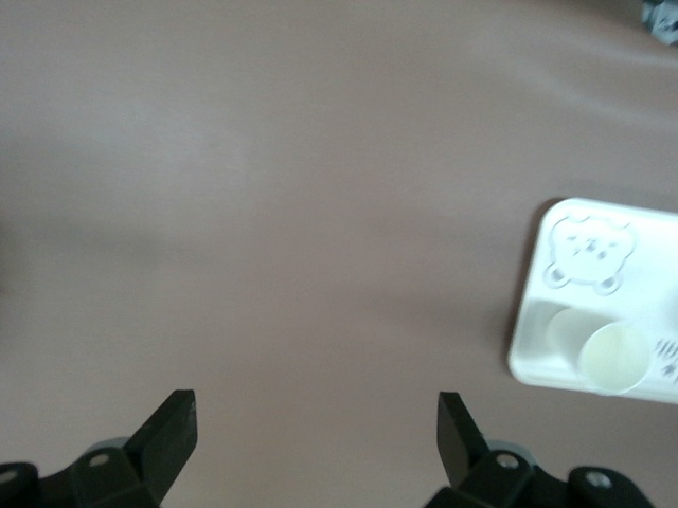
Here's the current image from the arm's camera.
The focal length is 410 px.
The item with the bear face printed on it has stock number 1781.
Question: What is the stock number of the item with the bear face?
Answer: Its stock number is 1781.

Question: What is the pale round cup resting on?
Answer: On the white tray.

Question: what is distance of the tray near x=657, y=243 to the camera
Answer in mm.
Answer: 470 millimeters

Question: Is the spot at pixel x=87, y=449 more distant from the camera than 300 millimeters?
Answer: yes

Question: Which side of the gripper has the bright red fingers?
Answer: Neither; both fingers are black.

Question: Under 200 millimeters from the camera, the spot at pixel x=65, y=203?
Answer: no

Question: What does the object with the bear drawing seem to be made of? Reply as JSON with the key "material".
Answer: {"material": "plastic"}

